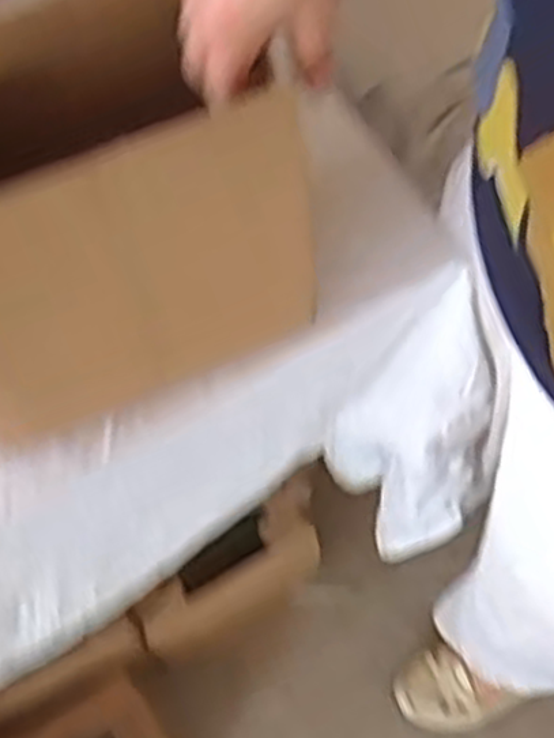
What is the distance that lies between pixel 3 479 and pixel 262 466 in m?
0.247

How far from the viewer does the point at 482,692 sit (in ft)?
3.981

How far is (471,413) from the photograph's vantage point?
86.2 cm

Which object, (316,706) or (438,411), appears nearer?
(438,411)

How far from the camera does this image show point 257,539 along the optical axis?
1.127 m

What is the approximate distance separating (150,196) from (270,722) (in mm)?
898

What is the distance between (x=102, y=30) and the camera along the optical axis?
556 millimetres

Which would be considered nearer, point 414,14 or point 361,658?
point 414,14

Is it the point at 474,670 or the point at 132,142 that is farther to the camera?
the point at 474,670

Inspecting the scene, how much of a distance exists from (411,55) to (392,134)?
0.284 feet

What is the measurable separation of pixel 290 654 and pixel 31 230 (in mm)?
907

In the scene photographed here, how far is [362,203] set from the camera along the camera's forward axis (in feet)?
2.333

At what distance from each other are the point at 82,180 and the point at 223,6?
106 millimetres

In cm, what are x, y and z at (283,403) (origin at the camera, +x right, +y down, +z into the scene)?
(0.5, 2.7, 74.7)

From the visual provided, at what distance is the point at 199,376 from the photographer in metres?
0.669

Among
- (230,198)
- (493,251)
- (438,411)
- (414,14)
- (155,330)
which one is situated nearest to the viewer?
(493,251)

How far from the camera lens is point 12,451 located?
0.626m

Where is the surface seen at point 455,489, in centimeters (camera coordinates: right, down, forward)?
(17.9, 12.1, 99.0)

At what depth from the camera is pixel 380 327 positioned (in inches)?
28.38

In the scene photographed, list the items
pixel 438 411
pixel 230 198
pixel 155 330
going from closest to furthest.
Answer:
pixel 230 198 → pixel 155 330 → pixel 438 411

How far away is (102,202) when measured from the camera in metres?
0.500

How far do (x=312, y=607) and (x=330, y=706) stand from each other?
125 mm

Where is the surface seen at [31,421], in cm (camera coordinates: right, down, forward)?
(-15.1, 3.3, 61.7)
